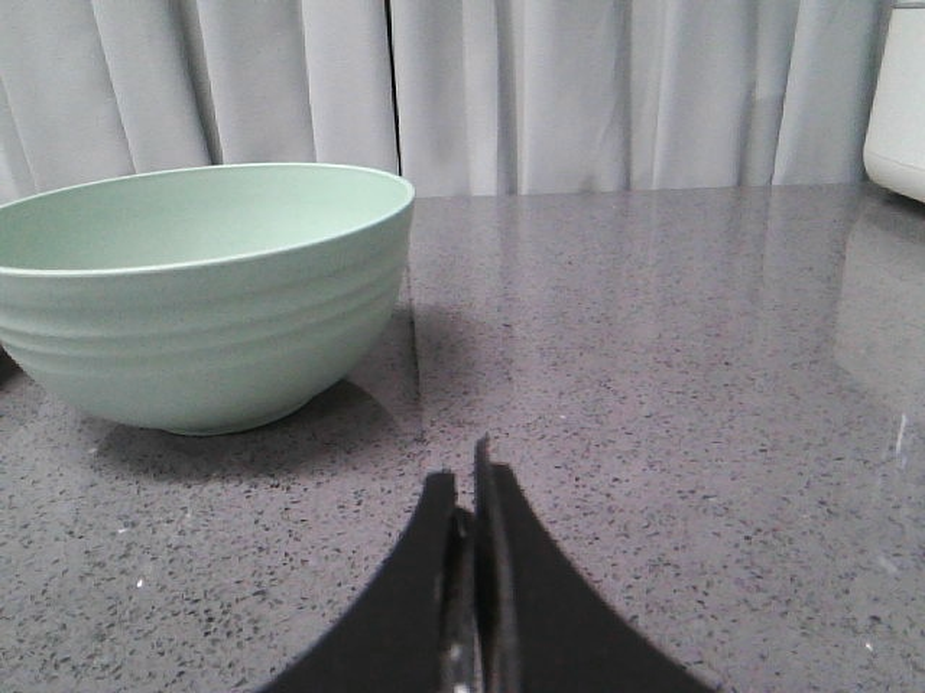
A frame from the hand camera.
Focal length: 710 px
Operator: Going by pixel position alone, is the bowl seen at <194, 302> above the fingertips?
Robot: Yes.
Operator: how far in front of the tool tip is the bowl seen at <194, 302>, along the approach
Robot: 13.5 cm.
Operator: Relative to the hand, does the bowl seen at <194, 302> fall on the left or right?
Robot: Left.
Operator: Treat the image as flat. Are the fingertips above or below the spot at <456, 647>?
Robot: Above.
